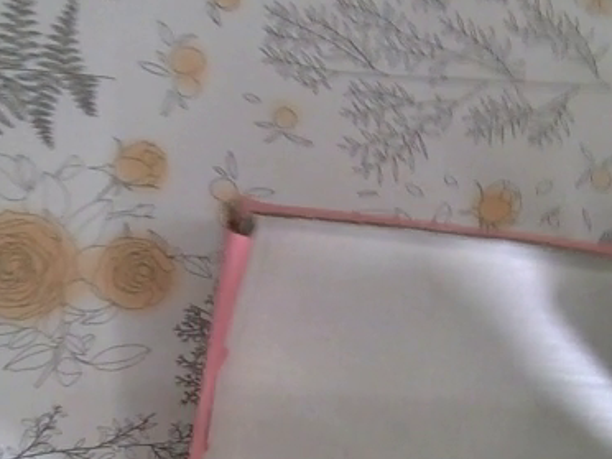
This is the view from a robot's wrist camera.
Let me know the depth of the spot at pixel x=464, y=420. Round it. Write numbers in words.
twenty-four centimetres
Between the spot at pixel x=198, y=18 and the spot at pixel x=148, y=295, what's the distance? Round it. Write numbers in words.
eleven centimetres
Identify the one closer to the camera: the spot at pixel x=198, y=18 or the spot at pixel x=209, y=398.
the spot at pixel x=209, y=398
